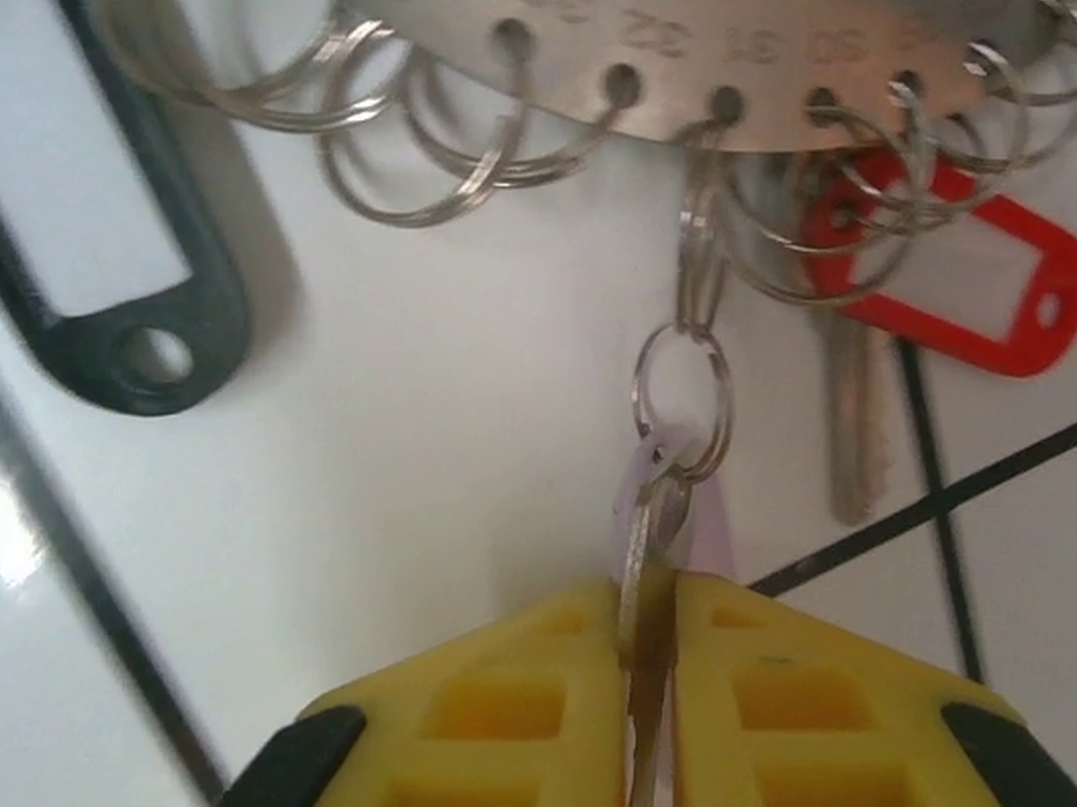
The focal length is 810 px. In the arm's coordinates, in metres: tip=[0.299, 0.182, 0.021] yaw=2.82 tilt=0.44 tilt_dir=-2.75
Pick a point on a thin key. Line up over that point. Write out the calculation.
Thin key: pixel (640, 532)
Going straight down, the gripper lands at: (619, 580)
Offset right in the picture ~ -0.001 m
Offset up in the picture ~ 0.013 m
Picture right, in the arm's axes = (cos(yaw), sin(yaw)) = (cos(2.82), sin(2.82)) = (-0.949, 0.316)
Picture up, in the arm's axes = (-sin(yaw), cos(yaw)) = (-0.316, -0.949)
Move = offset right * picture right + offset up * picture up = -0.001 * (-0.949, 0.316) + 0.013 * (-0.316, -0.949) = (-0.003, -0.013) m
Goal = tip + move = (0.299, 0.182) + (-0.003, -0.013) = (0.296, 0.169) m
Distance to move = sqrt((-0.003)**2 + (-0.013)**2) = 0.013 m
Lined up already (within 0.02 m)? 0.013 < 0.02, so yes
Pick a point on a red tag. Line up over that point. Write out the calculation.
Red tag: pixel (979, 297)
Going straight down, the gripper lands at: (619, 580)
Offset right in the picture ~ 0.053 m
Offset up in the picture ~ 0.034 m
Picture right, in the arm's axes = (cos(yaw), sin(yaw)) = (cos(2.82), sin(2.82)) = (-0.949, 0.316)
Picture up, in the arm's axes = (-sin(yaw), cos(yaw)) = (-0.316, -0.949)
Move = offset right * picture right + offset up * picture up = 0.053 * (-0.949, 0.316) + 0.034 * (-0.316, -0.949) = (-0.061, -0.016) m
Goal = tip + move = (0.299, 0.182) + (-0.061, -0.016) = (0.238, 0.166) m
Distance to move = sqrt((-0.061)**2 + (-0.016)**2) = 0.063 m
Lined up already (within 0.02 m)? 0.063 >= 0.02, so no
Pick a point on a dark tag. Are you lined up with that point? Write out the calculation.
Dark tag: pixel (101, 235)
Going straight down, the gripper lands at: (619, 580)
Offset right in the picture ~ -0.052 m
Offset up in the picture ~ 0.047 m
Picture right, in the arm's axes = (cos(yaw), sin(yaw)) = (cos(2.82), sin(2.82)) = (-0.949, 0.316)
Picture up, in the arm's axes = (-sin(yaw), cos(yaw)) = (-0.316, -0.949)
Move = offset right * picture right + offset up * picture up = -0.052 * (-0.949, 0.316) + 0.047 * (-0.316, -0.949) = (0.034, -0.061) m
Goal = tip + move = (0.299, 0.182) + (0.034, -0.061) = (0.333, 0.121) m
Distance to move = sqrt(0.034**2 + (-0.061)**2) = 0.070 m
Lined up (within 0.02 m)? 0.070 >= 0.02, so no
